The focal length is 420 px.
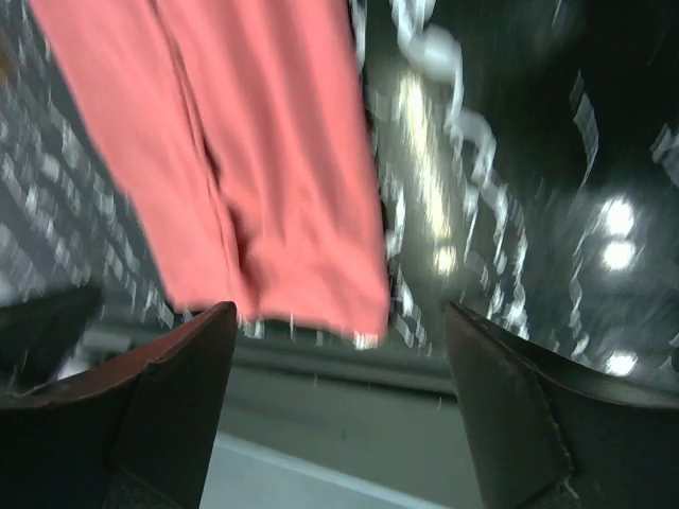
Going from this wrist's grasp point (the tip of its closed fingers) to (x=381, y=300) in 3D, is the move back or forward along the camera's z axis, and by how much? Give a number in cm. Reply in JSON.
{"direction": "forward", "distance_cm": 10.6}

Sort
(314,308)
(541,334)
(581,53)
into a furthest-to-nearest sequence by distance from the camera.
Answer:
(314,308), (541,334), (581,53)

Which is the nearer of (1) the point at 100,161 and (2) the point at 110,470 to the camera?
(2) the point at 110,470

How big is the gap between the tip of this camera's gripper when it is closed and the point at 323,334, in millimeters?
172

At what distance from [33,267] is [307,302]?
0.474 meters

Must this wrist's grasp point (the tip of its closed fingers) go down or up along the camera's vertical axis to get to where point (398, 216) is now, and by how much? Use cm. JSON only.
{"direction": "up", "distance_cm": 4.3}

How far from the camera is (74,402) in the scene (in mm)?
64

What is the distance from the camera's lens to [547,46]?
0.163 metres

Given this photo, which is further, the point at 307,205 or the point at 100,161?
the point at 100,161

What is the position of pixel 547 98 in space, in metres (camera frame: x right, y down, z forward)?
(0.085, -0.067, 0.172)

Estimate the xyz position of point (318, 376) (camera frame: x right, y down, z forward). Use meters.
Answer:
(-0.021, 0.098, 0.345)

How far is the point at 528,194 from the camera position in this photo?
0.194 meters

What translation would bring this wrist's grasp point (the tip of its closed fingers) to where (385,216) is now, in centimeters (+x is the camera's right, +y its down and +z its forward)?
(2.6, -4.4, 9.0)

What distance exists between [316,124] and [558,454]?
193mm

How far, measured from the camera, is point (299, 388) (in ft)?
1.194

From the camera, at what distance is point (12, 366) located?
0.901 ft

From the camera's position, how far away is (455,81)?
0.187 meters

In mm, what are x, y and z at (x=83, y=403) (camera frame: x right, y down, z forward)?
(-40, 22, 64)

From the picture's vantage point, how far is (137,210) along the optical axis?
1.131ft

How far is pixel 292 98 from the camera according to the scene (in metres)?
0.225

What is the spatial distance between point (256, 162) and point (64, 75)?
0.210m

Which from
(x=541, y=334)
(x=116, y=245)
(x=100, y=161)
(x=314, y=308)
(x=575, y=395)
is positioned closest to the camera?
(x=575, y=395)

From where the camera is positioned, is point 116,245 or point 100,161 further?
point 116,245

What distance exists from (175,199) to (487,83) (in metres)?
0.236

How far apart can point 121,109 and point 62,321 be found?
159 millimetres

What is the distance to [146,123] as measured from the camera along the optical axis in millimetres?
295

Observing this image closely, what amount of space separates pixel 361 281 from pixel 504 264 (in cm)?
8.4
